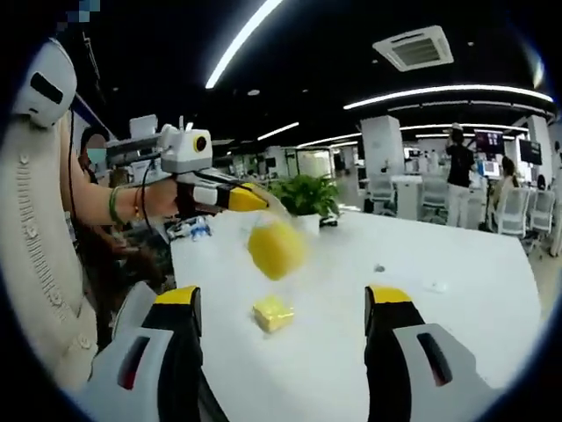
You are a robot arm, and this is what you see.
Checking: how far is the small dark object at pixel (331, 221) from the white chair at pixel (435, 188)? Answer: around 2556 mm
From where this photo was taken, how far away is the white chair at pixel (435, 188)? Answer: around 2280 mm
